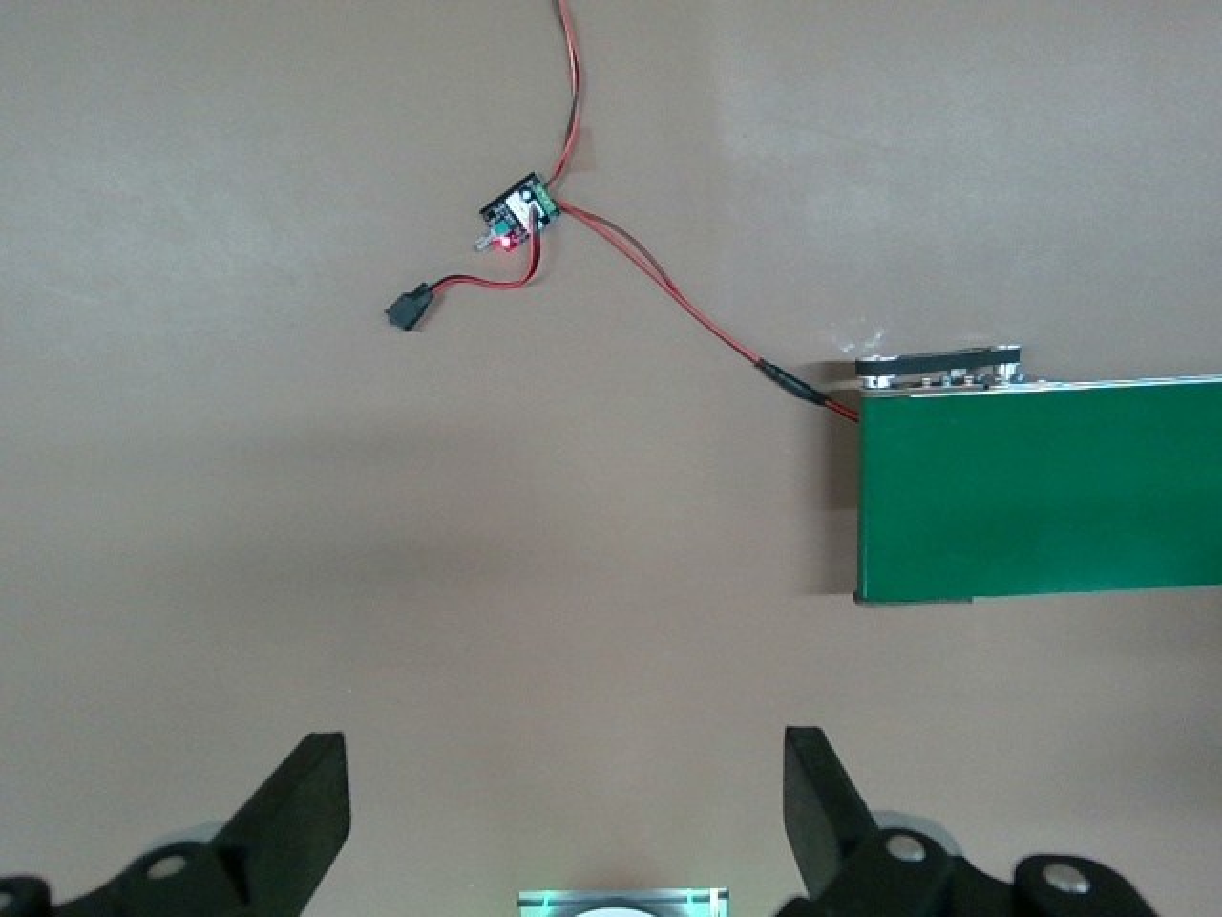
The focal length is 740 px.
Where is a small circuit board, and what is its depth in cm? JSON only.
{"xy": [524, 209], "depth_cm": 53.1}
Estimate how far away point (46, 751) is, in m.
0.66
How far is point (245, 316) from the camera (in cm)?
56.5
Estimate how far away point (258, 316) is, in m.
0.56
